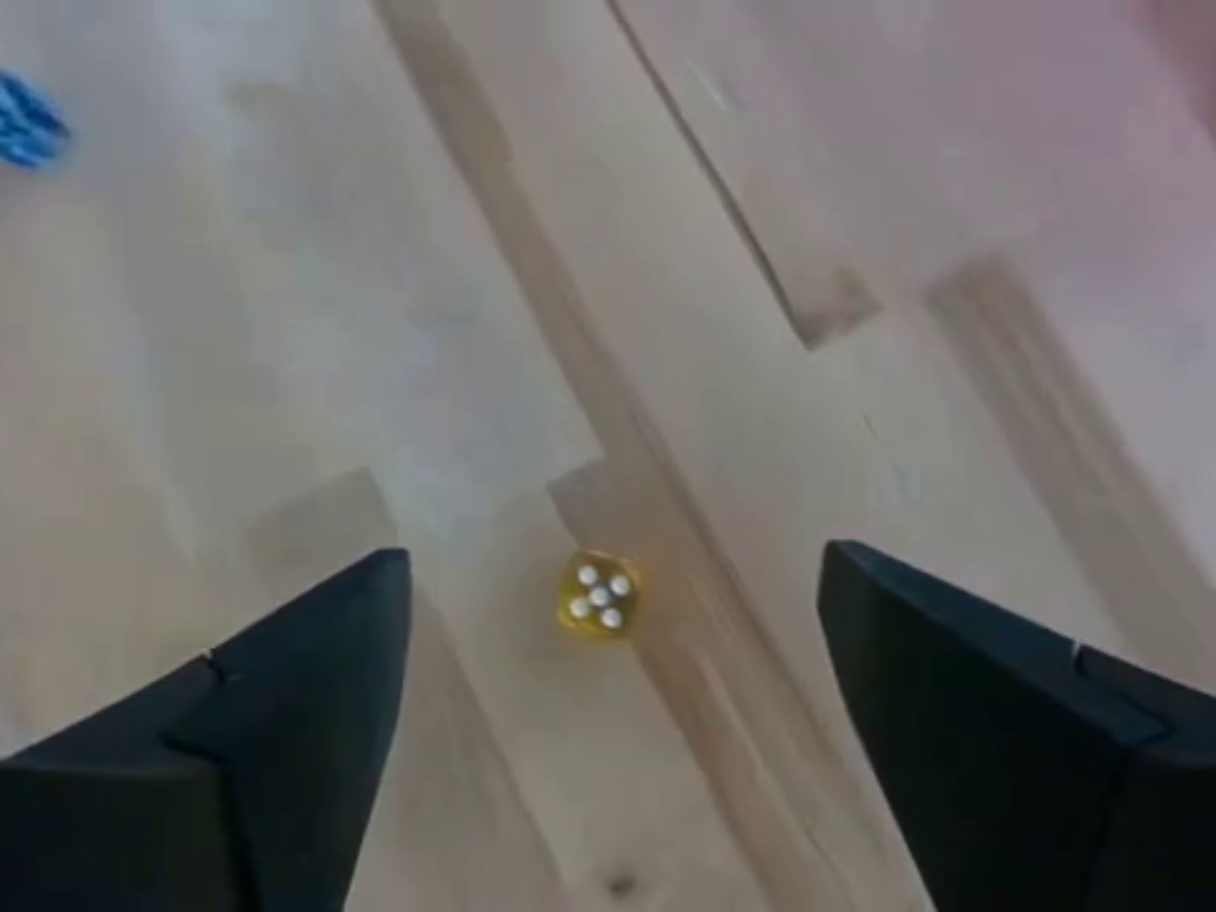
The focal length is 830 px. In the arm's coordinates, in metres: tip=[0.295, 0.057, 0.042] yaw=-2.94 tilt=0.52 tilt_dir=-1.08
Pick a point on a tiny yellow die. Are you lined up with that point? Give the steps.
Tiny yellow die: at (601, 591)
Where the gripper would land: (651, 584)
Error right in the picture ≈ -0.009 m
Error up in the picture ≈ -0.001 m
Picture right, in the arm's axes = (cos(yaw), sin(yaw)) = (cos(-2.94), sin(-2.94)) = (-0.980, -0.200)
Picture up, in the arm's axes = (-sin(yaw), cos(yaw)) = (0.200, -0.980)
Move = error right × picture right + error up × picture up = -0.009 × (-0.980, -0.200) + (-0.001) × (0.200, -0.980) = (0.009, 0.003) m
New position = tip + move = (0.295, 0.057) + (0.009, 0.003) = (0.304, 0.060) m
Length of the move = √(0.009² + 0.003²) = 0.009 m
Lined up (within 0.02 m)? 0.009 < 0.02, so yes
